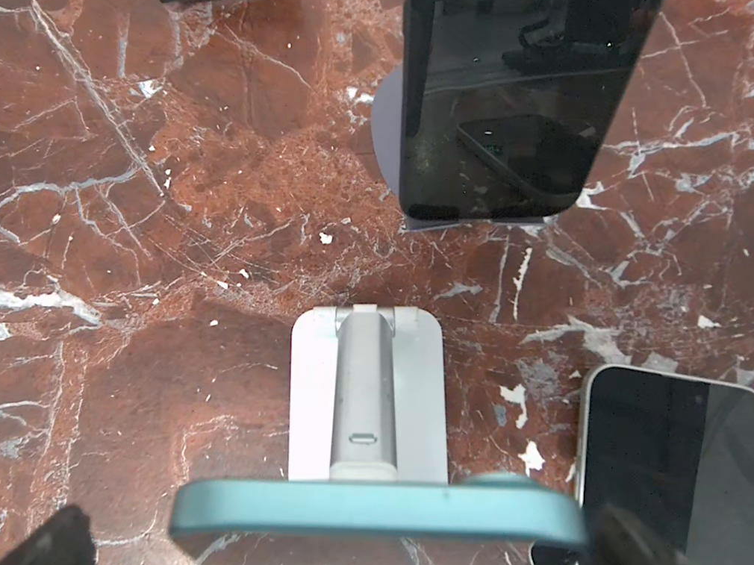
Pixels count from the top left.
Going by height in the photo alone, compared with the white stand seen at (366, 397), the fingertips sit lower.
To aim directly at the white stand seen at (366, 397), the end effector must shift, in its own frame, down.
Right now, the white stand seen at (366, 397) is 84 mm from the gripper tips.
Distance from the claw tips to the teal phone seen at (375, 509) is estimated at 20 mm.
